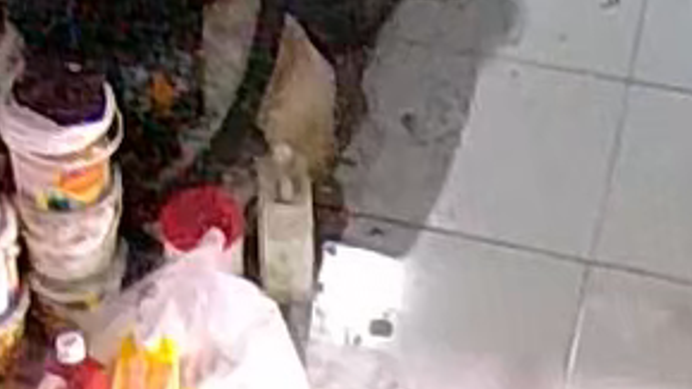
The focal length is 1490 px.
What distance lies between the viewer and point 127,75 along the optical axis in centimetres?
218.8

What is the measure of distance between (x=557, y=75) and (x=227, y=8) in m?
0.61

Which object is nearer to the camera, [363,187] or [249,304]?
[249,304]

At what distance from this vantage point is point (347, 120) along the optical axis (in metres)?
2.22

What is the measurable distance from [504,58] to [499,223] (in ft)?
1.33

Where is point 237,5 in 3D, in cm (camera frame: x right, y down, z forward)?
(-15.6, -27.2, 214.7)

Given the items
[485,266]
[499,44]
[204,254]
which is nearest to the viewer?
[204,254]

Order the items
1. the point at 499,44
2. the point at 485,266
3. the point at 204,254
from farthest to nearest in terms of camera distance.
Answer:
the point at 499,44 → the point at 485,266 → the point at 204,254

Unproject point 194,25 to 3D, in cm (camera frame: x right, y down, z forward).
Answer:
(-22.1, -24.7, 217.1)

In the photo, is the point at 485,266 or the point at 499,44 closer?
the point at 485,266

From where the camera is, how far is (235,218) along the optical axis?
199.9 cm

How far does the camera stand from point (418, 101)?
2.37m

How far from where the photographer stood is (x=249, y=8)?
2.16m

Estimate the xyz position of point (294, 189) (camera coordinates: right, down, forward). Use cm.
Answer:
(-6.6, -0.6, 193.1)

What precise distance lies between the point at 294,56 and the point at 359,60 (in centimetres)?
9.6

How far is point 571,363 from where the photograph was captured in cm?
209.4

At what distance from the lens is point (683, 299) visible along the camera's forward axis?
2.10 meters

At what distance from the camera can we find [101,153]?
1.82m

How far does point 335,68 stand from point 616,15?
2.212 feet

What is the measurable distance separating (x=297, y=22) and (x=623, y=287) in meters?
0.61

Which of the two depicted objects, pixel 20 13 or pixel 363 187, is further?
pixel 363 187

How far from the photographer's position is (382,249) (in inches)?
87.41

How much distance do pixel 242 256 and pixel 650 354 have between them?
0.58 metres
